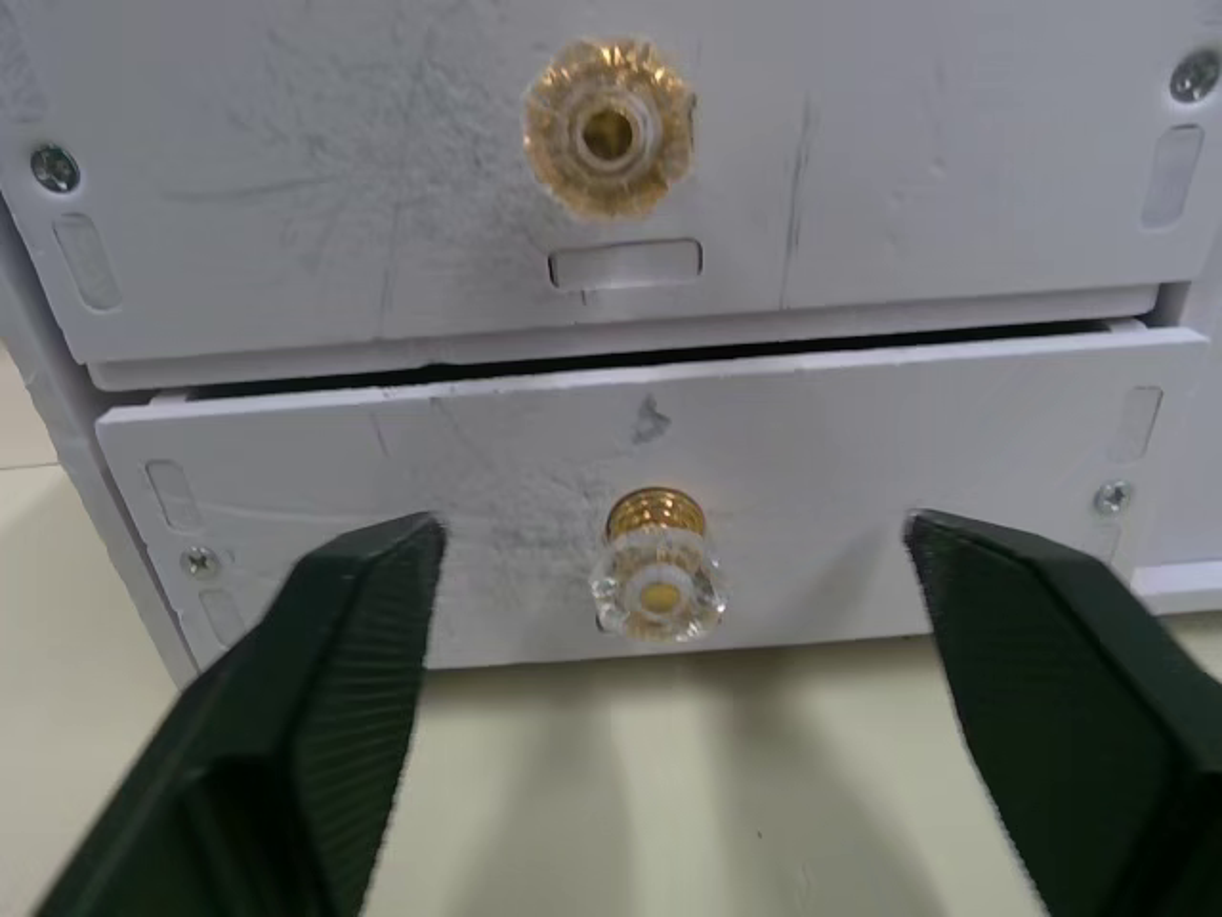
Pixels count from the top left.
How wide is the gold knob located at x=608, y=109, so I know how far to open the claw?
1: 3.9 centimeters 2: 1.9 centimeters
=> 2
